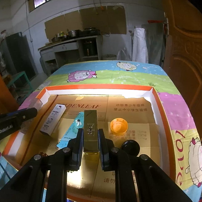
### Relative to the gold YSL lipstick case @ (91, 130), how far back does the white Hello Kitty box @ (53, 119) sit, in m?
0.058 m

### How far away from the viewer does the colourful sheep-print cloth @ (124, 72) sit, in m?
0.342 m

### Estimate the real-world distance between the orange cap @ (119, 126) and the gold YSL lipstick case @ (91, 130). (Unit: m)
0.063 m

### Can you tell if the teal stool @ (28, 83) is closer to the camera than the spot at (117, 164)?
no

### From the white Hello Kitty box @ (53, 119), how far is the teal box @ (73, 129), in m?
0.053 m

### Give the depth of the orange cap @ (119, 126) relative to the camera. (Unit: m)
0.159 m

